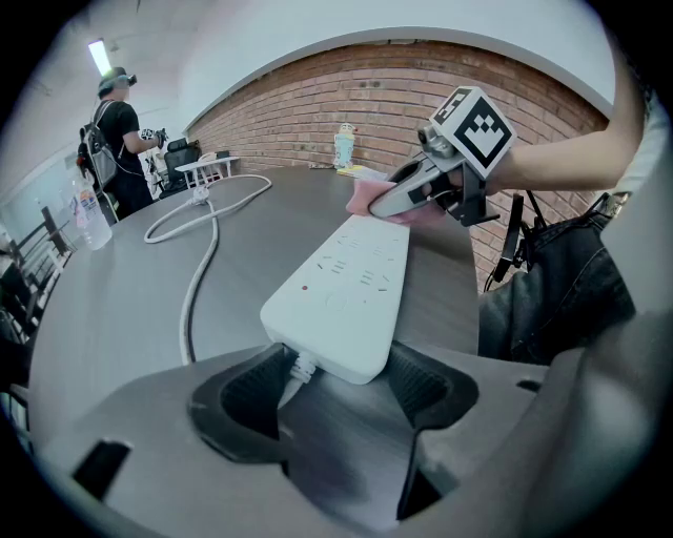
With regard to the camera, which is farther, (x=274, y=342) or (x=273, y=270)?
(x=273, y=270)

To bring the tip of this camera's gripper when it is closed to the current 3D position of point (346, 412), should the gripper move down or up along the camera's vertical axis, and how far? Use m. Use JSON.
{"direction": "down", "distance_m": 0.038}

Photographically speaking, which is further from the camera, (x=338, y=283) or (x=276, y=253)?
(x=276, y=253)

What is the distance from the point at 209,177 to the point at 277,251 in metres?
1.913

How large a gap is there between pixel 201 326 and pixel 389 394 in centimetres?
15.6

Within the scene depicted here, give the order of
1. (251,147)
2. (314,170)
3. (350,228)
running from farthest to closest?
(251,147) > (314,170) > (350,228)

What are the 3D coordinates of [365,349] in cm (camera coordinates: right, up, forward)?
(1.6, -4.7, 8.4)

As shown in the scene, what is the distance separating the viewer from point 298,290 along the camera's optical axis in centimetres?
11.0

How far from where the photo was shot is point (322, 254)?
143 millimetres

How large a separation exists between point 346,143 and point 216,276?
2.508 feet

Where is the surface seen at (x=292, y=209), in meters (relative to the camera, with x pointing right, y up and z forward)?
(-0.085, 0.112, 0.291)

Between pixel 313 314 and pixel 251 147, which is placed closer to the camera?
pixel 313 314

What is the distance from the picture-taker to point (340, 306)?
0.104 m

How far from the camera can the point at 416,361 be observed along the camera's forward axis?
6.2 centimetres

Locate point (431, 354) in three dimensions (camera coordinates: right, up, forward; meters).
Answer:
(0.046, -0.043, 0.065)

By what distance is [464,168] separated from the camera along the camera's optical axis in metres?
0.119

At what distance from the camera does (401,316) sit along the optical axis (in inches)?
5.34

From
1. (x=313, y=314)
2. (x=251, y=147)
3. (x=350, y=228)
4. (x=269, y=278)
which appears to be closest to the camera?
(x=313, y=314)

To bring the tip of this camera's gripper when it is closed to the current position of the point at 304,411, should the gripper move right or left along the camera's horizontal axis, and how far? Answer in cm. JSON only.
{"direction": "left", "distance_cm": 2.8}

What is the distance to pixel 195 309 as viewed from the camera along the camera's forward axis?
4.56 inches

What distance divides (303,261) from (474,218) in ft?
0.758

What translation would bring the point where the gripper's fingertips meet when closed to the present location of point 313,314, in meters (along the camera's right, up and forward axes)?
(-0.022, 0.023, -0.012)

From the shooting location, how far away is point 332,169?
70.6 centimetres

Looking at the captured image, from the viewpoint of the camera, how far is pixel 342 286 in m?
0.118

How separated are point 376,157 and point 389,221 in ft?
2.252

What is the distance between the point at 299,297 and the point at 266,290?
5.6 centimetres

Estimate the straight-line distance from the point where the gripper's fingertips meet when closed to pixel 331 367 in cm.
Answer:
2.6
